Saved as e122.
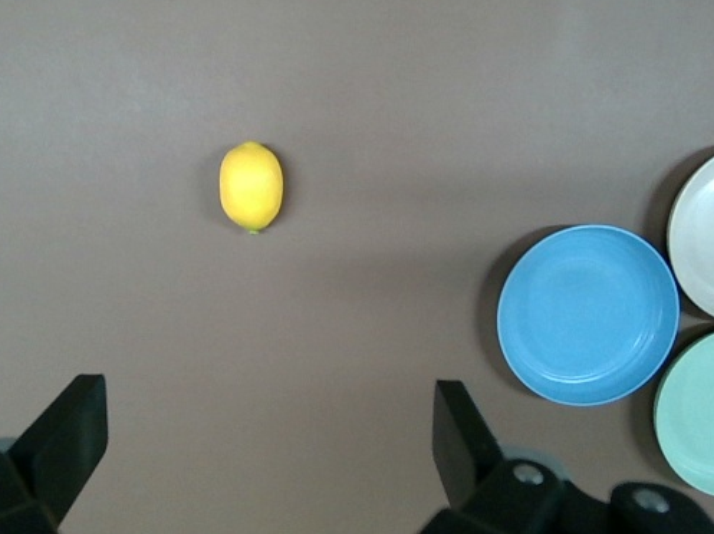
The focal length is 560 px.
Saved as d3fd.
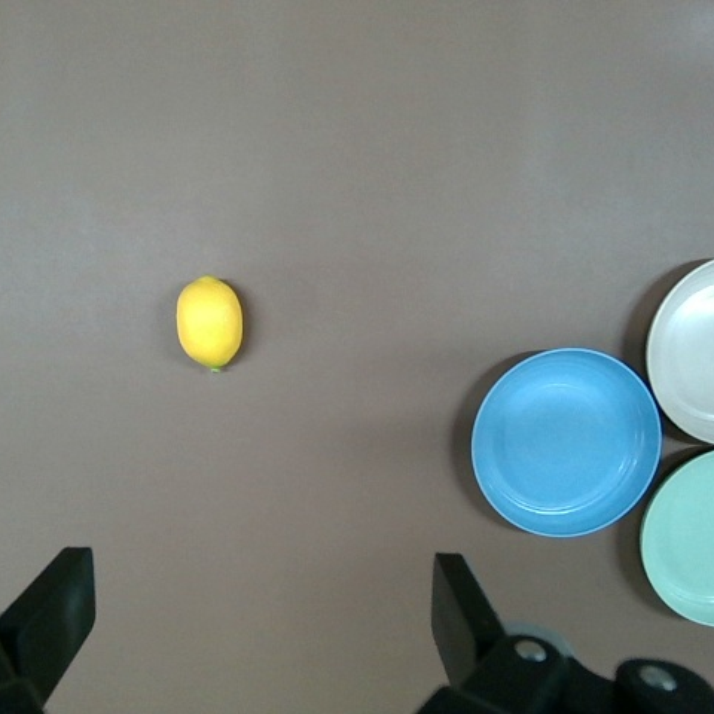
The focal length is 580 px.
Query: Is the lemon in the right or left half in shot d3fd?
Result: Left.
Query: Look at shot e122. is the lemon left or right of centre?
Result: Left.
